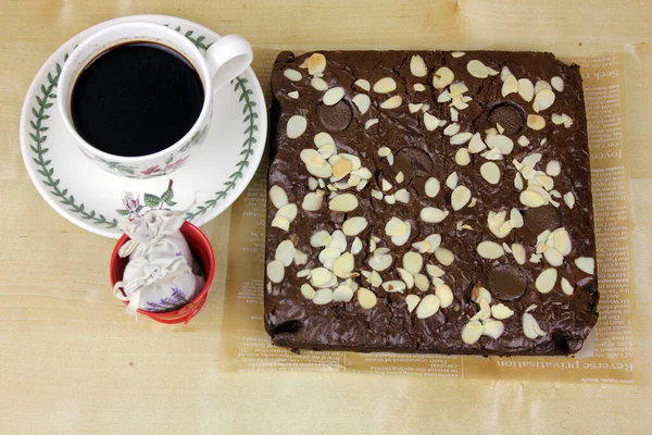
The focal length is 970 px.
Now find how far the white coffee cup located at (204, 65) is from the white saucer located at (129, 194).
10.4 cm

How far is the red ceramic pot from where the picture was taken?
62.5 cm

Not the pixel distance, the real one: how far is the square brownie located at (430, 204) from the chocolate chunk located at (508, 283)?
7.1 cm

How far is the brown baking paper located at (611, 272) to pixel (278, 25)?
29.3 cm

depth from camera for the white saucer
63.0 cm

